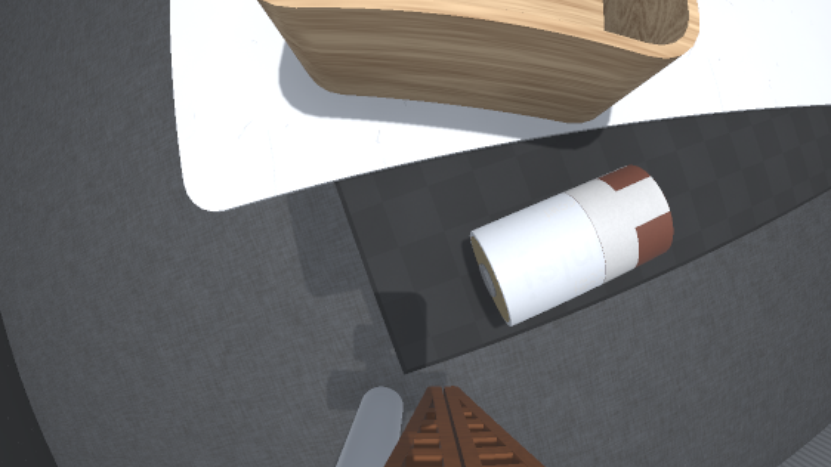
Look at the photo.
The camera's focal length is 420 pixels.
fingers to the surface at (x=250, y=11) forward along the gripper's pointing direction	0.020 meters
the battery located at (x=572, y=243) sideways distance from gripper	right by 0.036 meters
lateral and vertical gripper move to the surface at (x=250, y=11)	left by 0.076 meters and up by 0.147 meters
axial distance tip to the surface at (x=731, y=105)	0.013 meters
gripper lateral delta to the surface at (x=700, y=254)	right by 0.110 meters
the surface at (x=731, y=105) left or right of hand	right
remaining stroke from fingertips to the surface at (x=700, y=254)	0.016 meters
